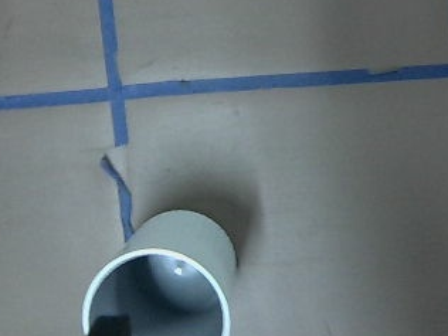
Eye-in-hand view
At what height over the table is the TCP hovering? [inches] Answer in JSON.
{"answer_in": 11.6}
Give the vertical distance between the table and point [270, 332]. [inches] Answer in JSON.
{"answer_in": 0.0}
